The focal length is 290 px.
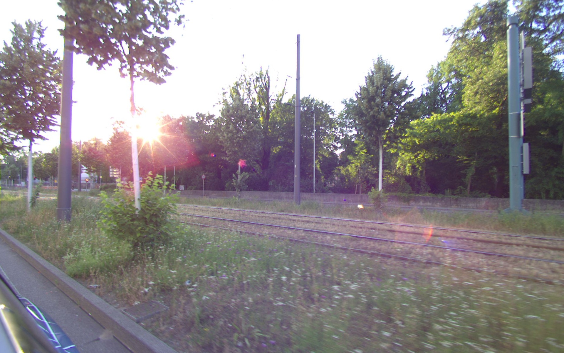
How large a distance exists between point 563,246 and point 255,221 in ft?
25.8

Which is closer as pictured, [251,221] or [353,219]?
[251,221]

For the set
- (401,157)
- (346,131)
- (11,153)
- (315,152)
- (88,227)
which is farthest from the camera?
(346,131)

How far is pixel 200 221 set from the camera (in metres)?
9.97

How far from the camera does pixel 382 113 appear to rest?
40.0 ft

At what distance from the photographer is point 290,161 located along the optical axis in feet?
103

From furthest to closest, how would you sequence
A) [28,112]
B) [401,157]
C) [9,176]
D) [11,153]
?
[9,176] → [401,157] → [11,153] → [28,112]

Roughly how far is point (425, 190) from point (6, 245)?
25.8 m

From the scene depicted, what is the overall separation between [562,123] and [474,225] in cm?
1932

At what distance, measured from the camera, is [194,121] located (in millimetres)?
43240

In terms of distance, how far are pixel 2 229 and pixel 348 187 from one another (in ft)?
86.0

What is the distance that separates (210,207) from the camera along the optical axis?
55.4ft

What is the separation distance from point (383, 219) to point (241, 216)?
557 centimetres

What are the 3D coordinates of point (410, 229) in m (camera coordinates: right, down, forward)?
(3.82, 1.51, 8.44)

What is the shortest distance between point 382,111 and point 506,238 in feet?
24.0

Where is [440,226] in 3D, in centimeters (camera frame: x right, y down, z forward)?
(511, 155, 920)

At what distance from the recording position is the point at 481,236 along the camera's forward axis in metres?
7.31

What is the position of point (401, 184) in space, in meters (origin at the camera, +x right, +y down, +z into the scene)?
(10.74, 0.76, 25.45)

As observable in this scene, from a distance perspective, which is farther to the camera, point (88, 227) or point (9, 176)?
point (9, 176)

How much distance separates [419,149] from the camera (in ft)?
79.6

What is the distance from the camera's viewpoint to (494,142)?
2157 cm

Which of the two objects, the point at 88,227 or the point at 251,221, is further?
the point at 251,221

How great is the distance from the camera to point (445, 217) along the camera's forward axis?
10173 millimetres
